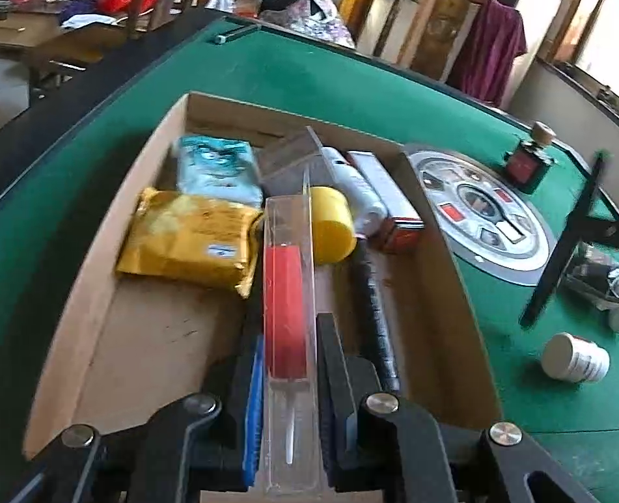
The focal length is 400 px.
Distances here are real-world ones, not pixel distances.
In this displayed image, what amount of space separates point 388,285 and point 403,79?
551mm

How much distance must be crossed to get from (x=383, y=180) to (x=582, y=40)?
2213 mm

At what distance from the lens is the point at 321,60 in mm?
606

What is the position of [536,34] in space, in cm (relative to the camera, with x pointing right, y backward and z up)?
(121.8, -163.6, 110.9)

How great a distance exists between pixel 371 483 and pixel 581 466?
0.247 meters

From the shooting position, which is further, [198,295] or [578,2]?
[578,2]

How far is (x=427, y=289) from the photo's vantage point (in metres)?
0.267

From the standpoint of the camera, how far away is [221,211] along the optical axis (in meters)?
0.222

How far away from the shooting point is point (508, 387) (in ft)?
0.786

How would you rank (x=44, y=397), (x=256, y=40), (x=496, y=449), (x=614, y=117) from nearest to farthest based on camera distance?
(x=496, y=449)
(x=44, y=397)
(x=256, y=40)
(x=614, y=117)

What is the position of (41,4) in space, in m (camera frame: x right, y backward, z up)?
(-1.563, -1.616, 1.420)

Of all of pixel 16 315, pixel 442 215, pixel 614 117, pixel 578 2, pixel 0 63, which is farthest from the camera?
pixel 0 63

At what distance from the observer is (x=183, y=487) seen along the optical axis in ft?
0.191

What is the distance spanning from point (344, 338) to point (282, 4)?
6.486 ft

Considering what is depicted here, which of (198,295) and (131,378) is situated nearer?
(131,378)

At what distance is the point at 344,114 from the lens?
18.31 inches

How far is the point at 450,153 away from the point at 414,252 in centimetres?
25.2

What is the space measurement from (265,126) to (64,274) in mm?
208

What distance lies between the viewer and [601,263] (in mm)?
339

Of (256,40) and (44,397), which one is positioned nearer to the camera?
(44,397)

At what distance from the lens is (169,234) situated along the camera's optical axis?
0.204 m

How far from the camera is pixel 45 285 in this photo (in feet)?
0.603

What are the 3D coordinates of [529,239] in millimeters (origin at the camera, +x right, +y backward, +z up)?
(243, -395, 10)
